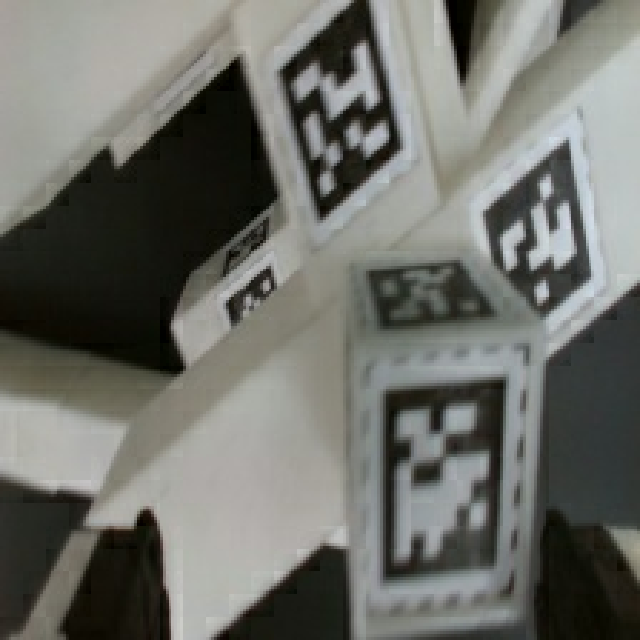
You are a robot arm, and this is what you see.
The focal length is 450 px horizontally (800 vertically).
### Tell me the distance between the tagged block located at <444, 430> and the point at <44, 192>. Use a full sentence.
Going straight from the tagged block located at <444, 430> to the point at <44, 192> covers 0.089m.

### Please tell me whether the tagged block located at <444, 430> or the point at <44, 192> is farther from the camera. Use a full sentence.
From the camera's viewpoint, the farther of the tagged block located at <444, 430> and the point at <44, 192> is the point at <44, 192>.

### Need depth of the point at <618, 78> from the camera. Use a full sentence.
By my estimate, the point at <618, 78> is 0.096m from the camera.

### From where this photo was taken, how far away is the point at <207, 35>? Use a full sentence.
By my estimate, the point at <207, 35> is 0.091m from the camera.

### Give me the range from the camera to the point at <281, 510>. Use a full sentence.
The distance from the camera to the point at <281, 510> comes out to 0.109m.

### Depth of the point at <7, 301> from the viewer? Use a full sentence.
The point at <7, 301> sits 0.200m from the camera.

### The point at <75, 267> is how far from the point at <7, 301>? Use a full sentence.
Going straight from the point at <7, 301> to the point at <75, 267> covers 0.033m.

### Which is more close to camera, the point at <75, 267> or the point at <364, 347>? Use a full sentence.
Comparing how far the point at <75, 267> and the point at <364, 347> are from the camera, the nearer is the point at <364, 347>.

